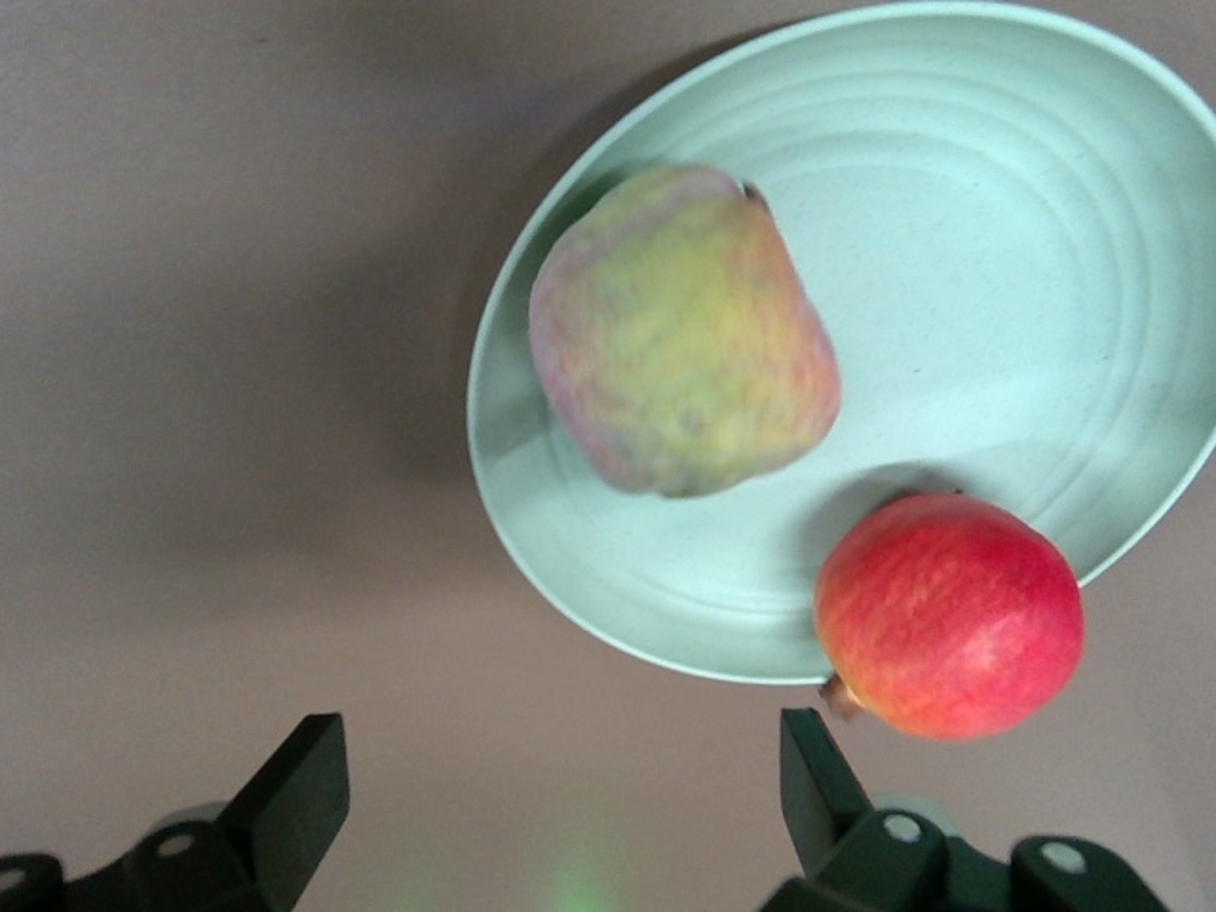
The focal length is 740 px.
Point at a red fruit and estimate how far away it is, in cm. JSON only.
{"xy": [947, 607], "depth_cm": 19.0}
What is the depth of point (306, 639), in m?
0.30
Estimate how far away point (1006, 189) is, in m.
0.20
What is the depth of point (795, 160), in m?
0.20
